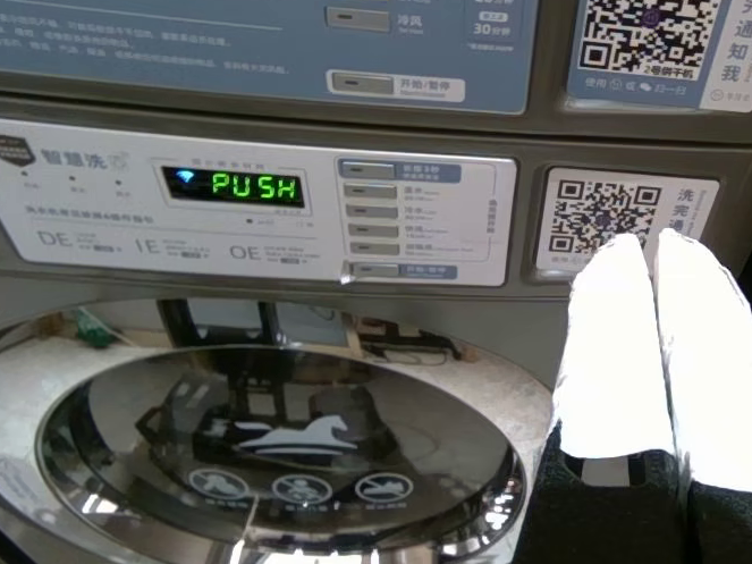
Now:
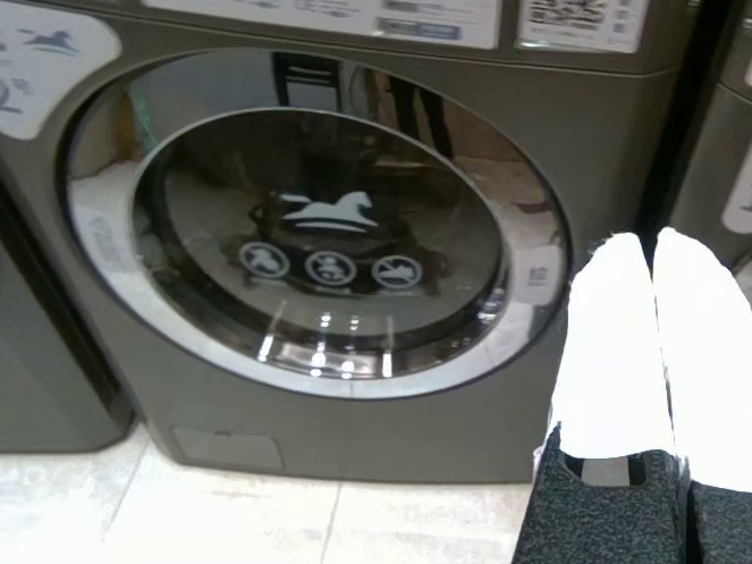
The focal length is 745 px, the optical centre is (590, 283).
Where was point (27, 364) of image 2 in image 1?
out of view
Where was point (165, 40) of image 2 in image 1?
[57, 292]
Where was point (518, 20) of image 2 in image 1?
[535, 252]
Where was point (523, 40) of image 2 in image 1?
[542, 270]
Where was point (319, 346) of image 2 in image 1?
[294, 559]
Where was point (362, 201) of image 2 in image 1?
[336, 425]
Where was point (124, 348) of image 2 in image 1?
out of view
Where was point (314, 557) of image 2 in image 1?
out of view
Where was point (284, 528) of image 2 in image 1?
out of view
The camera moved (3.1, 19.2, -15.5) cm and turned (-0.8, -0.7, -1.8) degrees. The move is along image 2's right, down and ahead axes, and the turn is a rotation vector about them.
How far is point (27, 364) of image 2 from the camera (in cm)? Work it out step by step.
Same point in image 1: out of view, so can't triangulate
Depth ≈ 100.8 cm
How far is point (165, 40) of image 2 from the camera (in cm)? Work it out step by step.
Same point in image 1: (57, 292)
Lens distortion: small
With the camera's turn undone = (57, 292) rotated by (0.8, 0.7, 1.8) degrees = (71, 265)
Disparity in y = 265 - 40 = 225 px
Pixels from centre = 265 - 283 = -18 px
Depth = (focal length * move down - pixels from centre * move ahead) / disparity = (745 * 19.2 - (-18) * (-15.5)) / 225 = (14304 - 279) / 225 = 14025 / 225 = 62.3 cm
